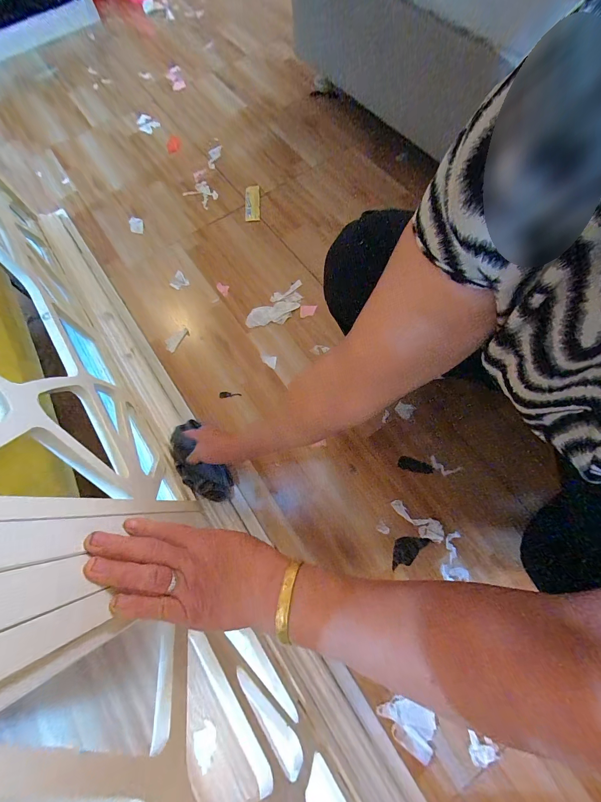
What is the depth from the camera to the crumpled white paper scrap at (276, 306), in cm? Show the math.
Edge pixels: (245, 324), (301, 283)
True size parallel to the image plane: about 16.6 cm
Size in the image = sqrt((301 - 245)^2 + (324 - 283)^2) = 69 px
Focal length: about 300 px
Distance from the camera = focal length * true size / size in the image = 300 * 16.6 / 69 = 72.2 cm
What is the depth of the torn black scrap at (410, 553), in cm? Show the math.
Edge pixels: (393, 543), (431, 543)
True size parallel to the image plane: about 6.7 cm
Size in the image = 431 - 393 = 38 px
Distance from the camera = focal length * true size / size in the image = 300 * 6.7 / 38 = 52.9 cm
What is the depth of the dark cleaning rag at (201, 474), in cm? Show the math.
Edge pixels: (176, 426), (224, 501)
True size parallel to the image plane: about 16.6 cm
Size in the image = sqrt((224 - 176)^2 + (501 - 426)^2) = 89 px
Distance from the camera = focal length * true size / size in the image = 300 * 16.6 / 89 = 56.0 cm
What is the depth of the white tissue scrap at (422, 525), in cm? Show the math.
Edge pixels: (391, 506), (445, 535)
True size parallel to the image plane: about 11.1 cm
Size in the image = sqrt((445 - 391)^2 + (535 - 506)^2) = 61 px
Distance from the camera = focal length * true size / size in the image = 300 * 11.1 / 61 = 54.6 cm
